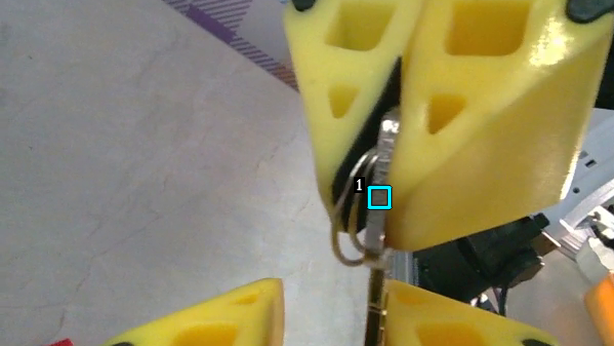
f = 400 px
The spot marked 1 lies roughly 2.0 inches from the fingertips.
